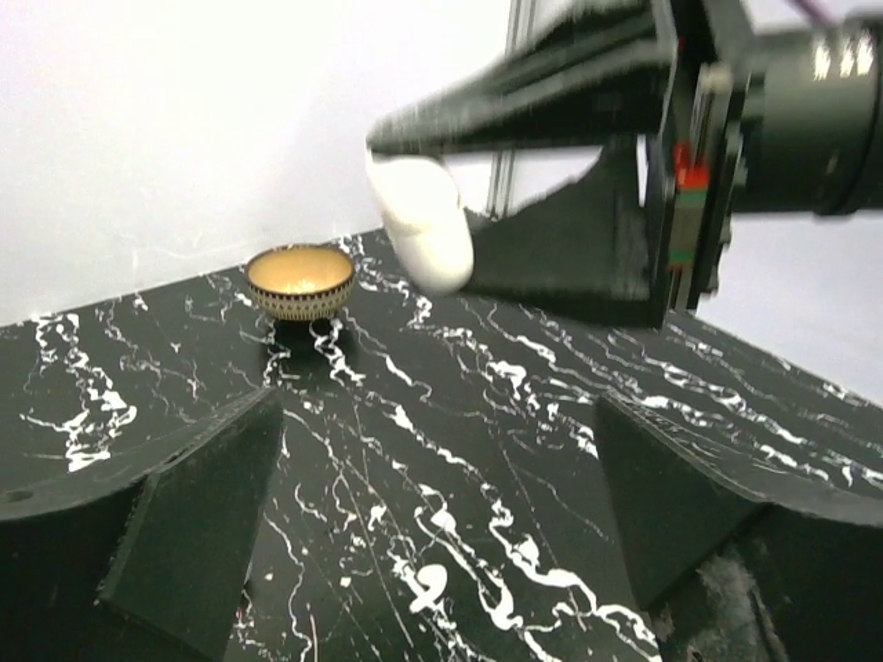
What's the 3D distance the tiny glossy white blob near x=429, y=581 to the case near x=421, y=221 (centimetres)?
Answer:
approx 27.2 cm
Width of the case please. Give it in centimetres.
Answer:
Close to 2.4 cm.
Order the tiny glossy white blob and the case by distance to the camera: which is closest?
Answer:
The case, I think.
I'd like the real length of the case, please. Give it in centimetres.
Answer:
4.2 cm.
